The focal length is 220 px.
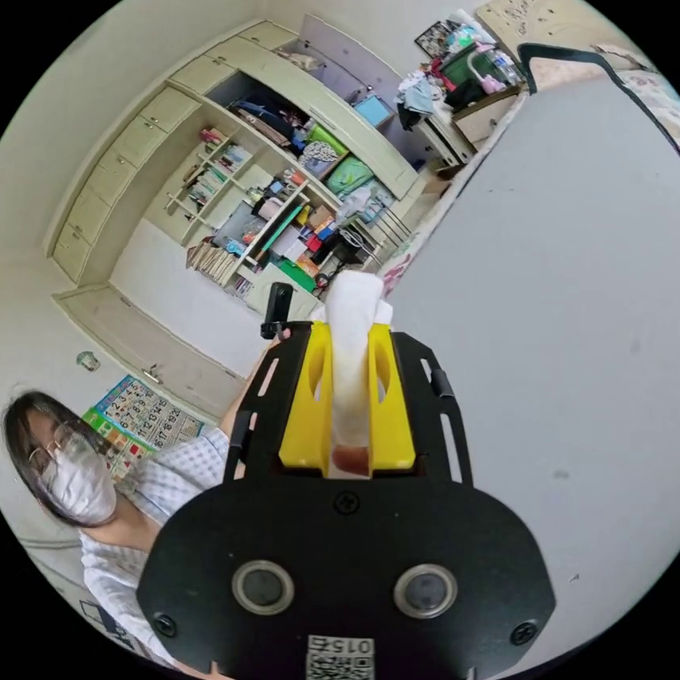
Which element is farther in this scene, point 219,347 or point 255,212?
point 219,347

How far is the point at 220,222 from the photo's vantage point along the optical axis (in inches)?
81.26

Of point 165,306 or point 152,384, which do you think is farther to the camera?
point 165,306

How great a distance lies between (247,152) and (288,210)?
0.926 meters

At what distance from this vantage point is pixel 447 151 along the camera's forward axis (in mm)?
1331

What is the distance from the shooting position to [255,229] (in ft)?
6.257

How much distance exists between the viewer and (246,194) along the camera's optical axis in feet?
6.634

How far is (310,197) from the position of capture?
1.911 metres

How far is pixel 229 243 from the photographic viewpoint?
1813 mm

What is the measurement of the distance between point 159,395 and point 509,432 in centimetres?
229.6

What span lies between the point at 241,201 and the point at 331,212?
0.986 metres

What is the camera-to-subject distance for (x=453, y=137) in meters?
1.152

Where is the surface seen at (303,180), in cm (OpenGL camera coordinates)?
(-34.5, 144.2, -172.2)

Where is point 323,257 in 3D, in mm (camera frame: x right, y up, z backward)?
(-185, 886, -2336)

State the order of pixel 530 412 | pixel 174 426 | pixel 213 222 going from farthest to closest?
pixel 213 222, pixel 174 426, pixel 530 412

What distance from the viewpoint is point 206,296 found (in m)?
2.323

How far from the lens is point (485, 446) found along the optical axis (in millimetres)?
116

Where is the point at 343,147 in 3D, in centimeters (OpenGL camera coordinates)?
(2.6, 182.3, -165.6)

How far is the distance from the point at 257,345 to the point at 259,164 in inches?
84.32

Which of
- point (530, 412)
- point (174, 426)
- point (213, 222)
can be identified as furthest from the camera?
point (213, 222)

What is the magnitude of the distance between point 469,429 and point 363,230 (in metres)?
2.161

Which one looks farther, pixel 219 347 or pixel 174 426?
pixel 219 347

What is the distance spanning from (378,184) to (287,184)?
2.970 feet
